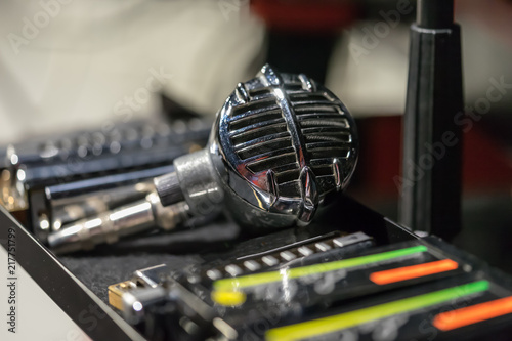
Seen from the camera, of the spot at pixel 217,241 and the spot at pixel 381,289 the further one is the spot at pixel 217,241.
The vintage chrome microphone appears at a camera distance of 0.419 meters.
The segment joining the microphone grille @ 288,136 and the vintage chrome microphone @ 245,166 has a length of 0.021 meters.
The camera sees the microphone grille at a depth of 0.423 meters.
